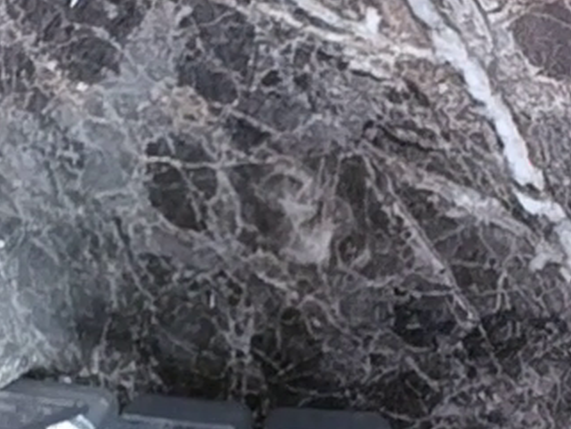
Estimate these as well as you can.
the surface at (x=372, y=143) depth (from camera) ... 122 millimeters
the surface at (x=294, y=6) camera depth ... 120 millimeters
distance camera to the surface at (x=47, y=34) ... 120 millimeters
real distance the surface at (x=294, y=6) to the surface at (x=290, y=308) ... 62 millimeters
